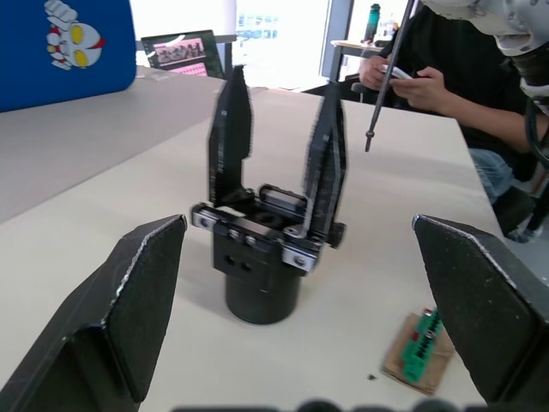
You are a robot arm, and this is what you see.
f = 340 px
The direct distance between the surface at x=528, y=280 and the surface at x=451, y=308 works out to 2 cm.
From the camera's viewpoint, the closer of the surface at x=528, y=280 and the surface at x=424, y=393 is the surface at x=528, y=280.
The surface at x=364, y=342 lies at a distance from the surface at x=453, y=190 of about 25 cm.
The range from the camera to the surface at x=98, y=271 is 7 cm.
